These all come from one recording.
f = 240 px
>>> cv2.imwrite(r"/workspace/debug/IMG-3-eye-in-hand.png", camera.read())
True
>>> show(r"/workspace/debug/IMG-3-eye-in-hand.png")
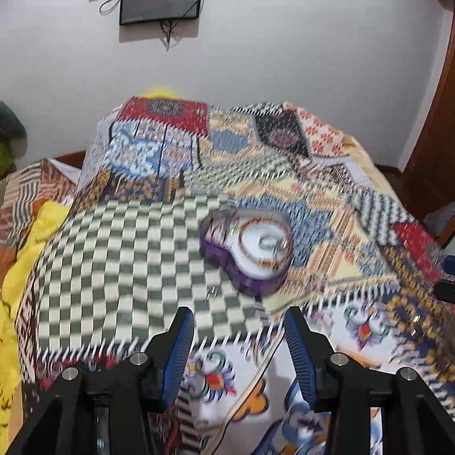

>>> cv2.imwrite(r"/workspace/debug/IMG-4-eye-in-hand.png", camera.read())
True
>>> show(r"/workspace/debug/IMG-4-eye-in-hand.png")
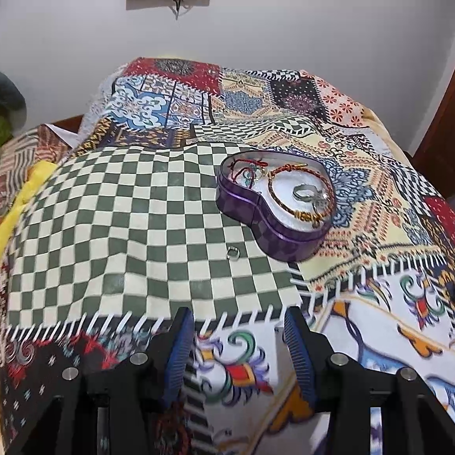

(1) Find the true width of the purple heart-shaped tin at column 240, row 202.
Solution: approx. 3.9 inches
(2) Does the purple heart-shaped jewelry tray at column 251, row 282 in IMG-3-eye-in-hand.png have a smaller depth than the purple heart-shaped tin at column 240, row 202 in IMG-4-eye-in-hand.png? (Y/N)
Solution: N
